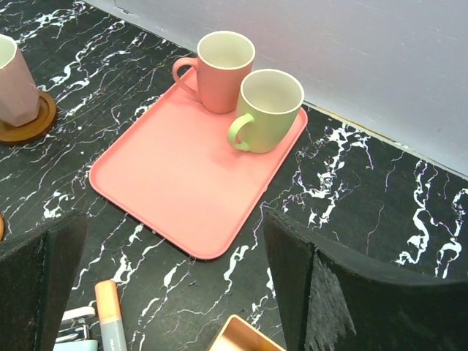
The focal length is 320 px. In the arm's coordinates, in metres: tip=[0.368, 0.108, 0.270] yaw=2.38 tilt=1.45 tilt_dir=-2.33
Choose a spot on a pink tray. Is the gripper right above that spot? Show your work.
Pink tray: at (186, 183)
Going straight down, the gripper lands at: (178, 314)
Error right in the picture ≈ 0.008 m
Error up in the picture ≈ 0.172 m
Picture right, in the arm's axes = (cos(yaw), sin(yaw)) = (cos(2.38), sin(2.38)) = (-0.724, 0.690)
Picture up, in the arm's axes = (-sin(yaw), cos(yaw)) = (-0.690, -0.724)
Move = error right * picture right + error up * picture up = 0.008 * (-0.724, 0.690) + 0.172 * (-0.690, -0.724) = (-0.124, -0.119) m
Goal = tip + move = (0.368, 0.108) + (-0.124, -0.119) = (0.244, -0.011) m
Distance to move = sqrt((-0.124)^2 + (-0.119)^2) = 0.172 m
Lined up (within 0.02 m)? 0.172 >= 0.02, so no
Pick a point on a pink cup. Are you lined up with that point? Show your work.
Pink cup: at (5, 104)
Going straight down, the gripper lands at: (178, 314)
Error right in the picture ≈ -0.240 m
Error up in the picture ≈ 0.256 m
Picture right, in the arm's axes = (cos(yaw), sin(yaw)) = (cos(2.38), sin(2.38)) = (-0.724, 0.690)
Picture up, in the arm's axes = (-sin(yaw), cos(yaw)) = (-0.690, -0.724)
Move = error right * picture right + error up * picture up = -0.240 * (-0.724, 0.690) + 0.256 * (-0.690, -0.724) = (-0.003, -0.351) m
Goal = tip + move = (0.368, 0.108) + (-0.003, -0.351) = (0.365, -0.243) m
Distance to move = sqrt((-0.003)^2 + (-0.351)^2) = 0.351 m
Lined up (within 0.02 m)? 0.351 >= 0.02, so no
